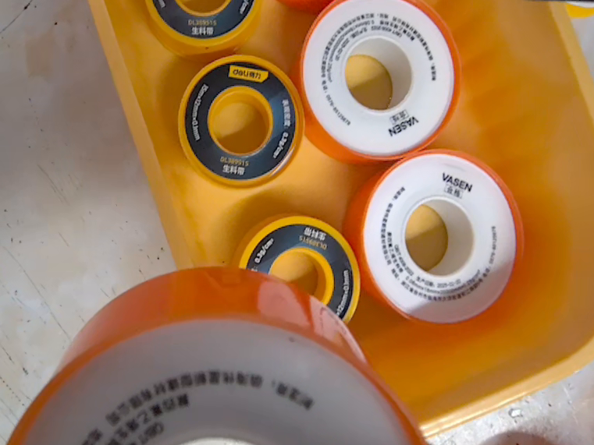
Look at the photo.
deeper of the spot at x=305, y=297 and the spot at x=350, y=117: the spot at x=350, y=117
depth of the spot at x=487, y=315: 23.8 cm
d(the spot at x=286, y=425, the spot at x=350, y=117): 16.5 cm
